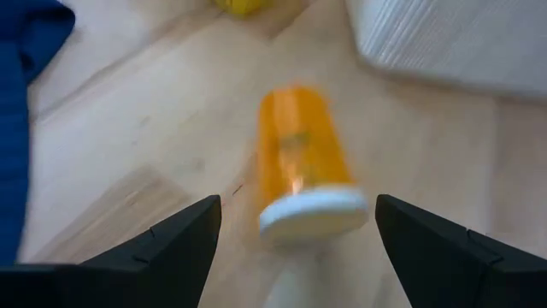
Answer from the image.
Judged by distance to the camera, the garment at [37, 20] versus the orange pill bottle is farther.
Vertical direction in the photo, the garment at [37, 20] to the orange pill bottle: down.
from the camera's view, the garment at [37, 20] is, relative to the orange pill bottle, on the left.
